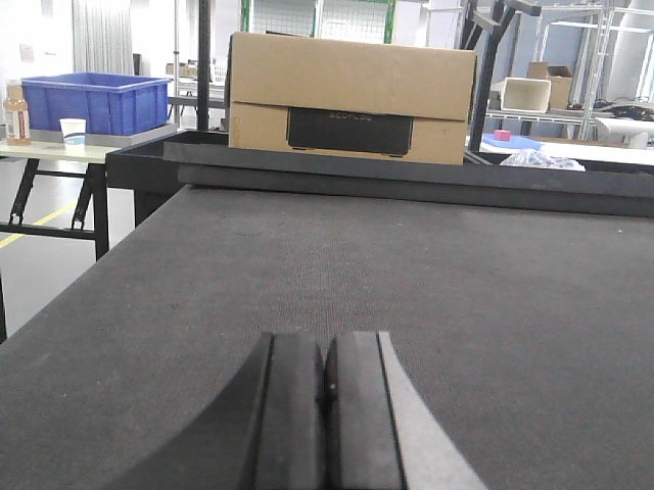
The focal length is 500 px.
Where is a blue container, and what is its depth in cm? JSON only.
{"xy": [119, 104], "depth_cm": 148.0}
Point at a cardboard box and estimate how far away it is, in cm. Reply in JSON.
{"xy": [314, 96], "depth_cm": 93.9}
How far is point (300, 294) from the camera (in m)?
0.538
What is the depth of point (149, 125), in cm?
168.0
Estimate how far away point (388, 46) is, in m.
0.957
